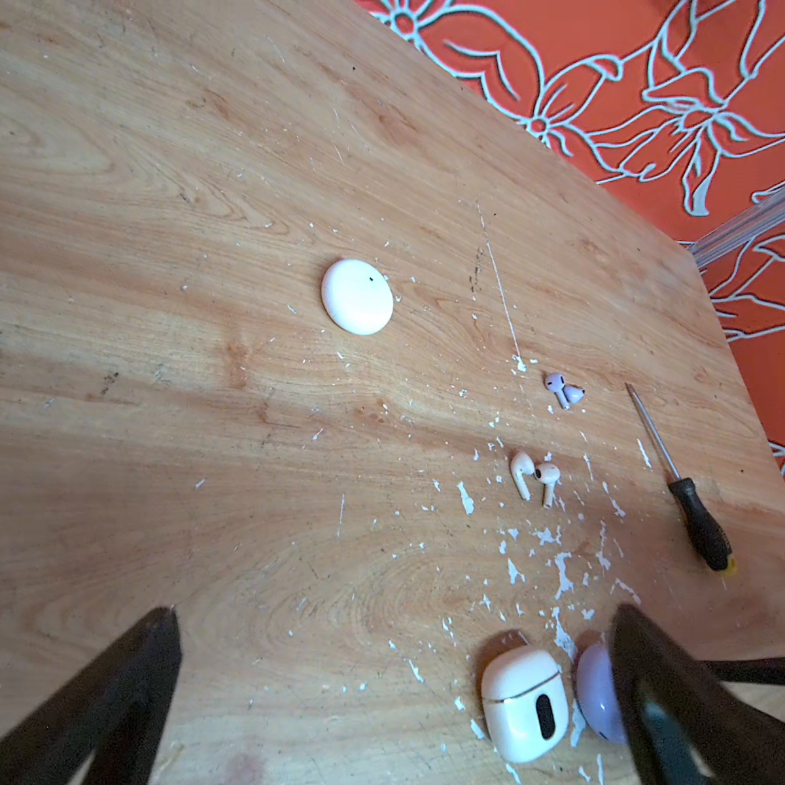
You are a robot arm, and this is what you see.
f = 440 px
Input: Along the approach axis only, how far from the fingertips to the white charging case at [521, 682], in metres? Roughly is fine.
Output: 0.08
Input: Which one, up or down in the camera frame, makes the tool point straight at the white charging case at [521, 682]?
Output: down
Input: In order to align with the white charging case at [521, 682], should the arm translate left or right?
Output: right
